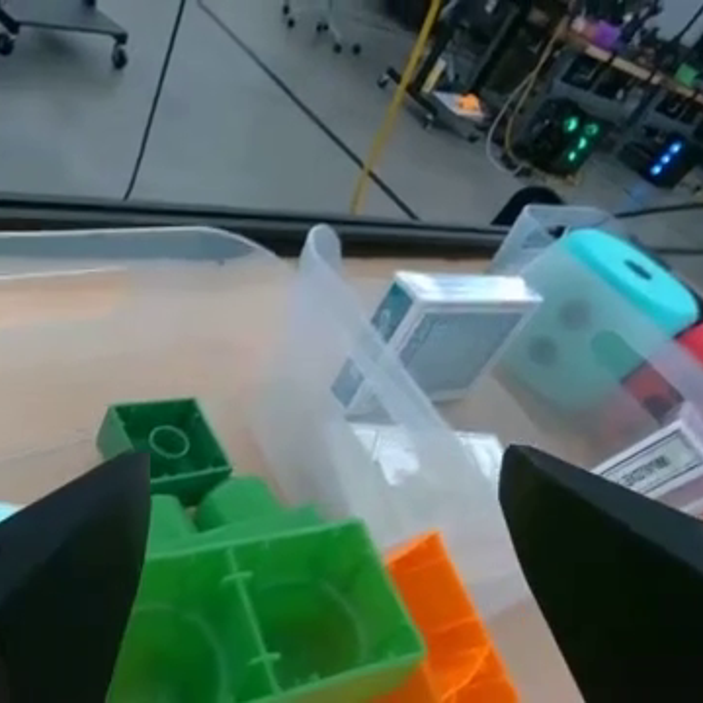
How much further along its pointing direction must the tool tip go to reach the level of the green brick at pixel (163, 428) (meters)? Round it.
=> About 0.09 m.
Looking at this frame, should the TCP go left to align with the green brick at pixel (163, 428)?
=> Yes.
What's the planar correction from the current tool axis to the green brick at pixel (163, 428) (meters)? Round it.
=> Left 0.04 m and down 0.04 m.
